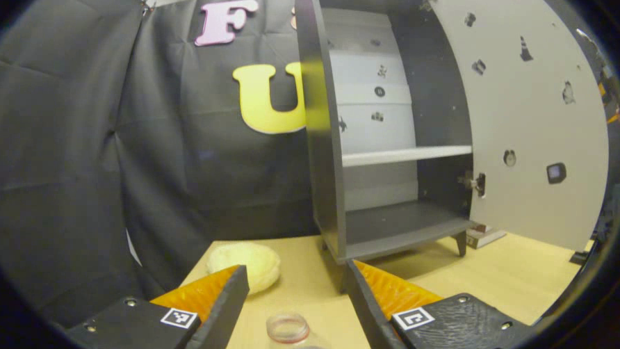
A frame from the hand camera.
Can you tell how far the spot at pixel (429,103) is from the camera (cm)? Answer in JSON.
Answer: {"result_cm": 62.8}
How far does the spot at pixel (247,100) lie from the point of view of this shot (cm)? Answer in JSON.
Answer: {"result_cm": 77.1}
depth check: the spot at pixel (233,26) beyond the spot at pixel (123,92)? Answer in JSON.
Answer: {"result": true}
